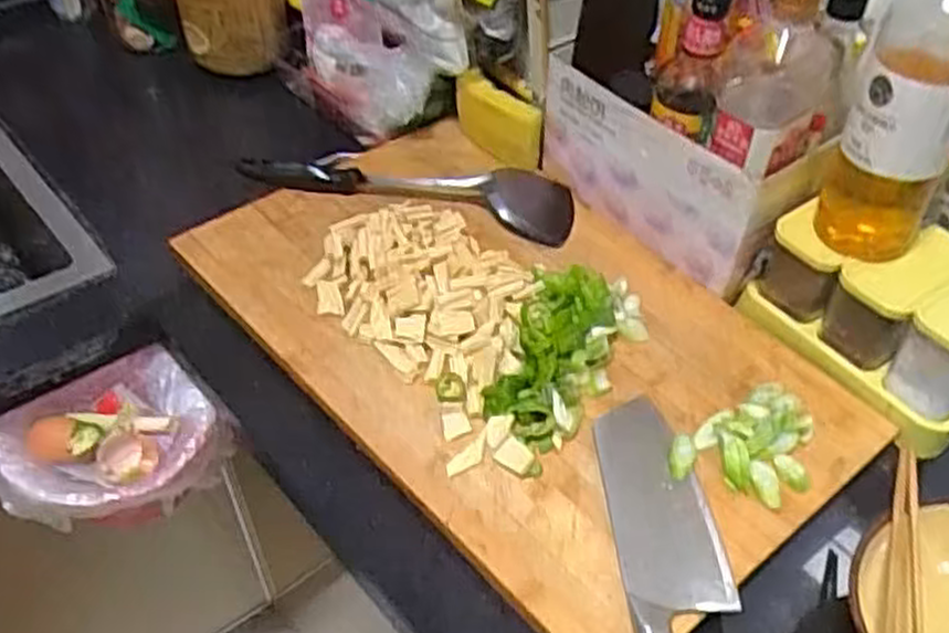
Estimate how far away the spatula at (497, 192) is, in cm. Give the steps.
Edge pixels: (240, 160), (572, 233)
Physical size ≈ 33.0 cm
Apparent size = sqrt((572 - 240)^2 + (233 - 160)^2) = 340 px
Focal length ≈ 870 px
Depth = focal length * physical size / apparent size = 870 * 33.0 / 340 = 84.4 cm
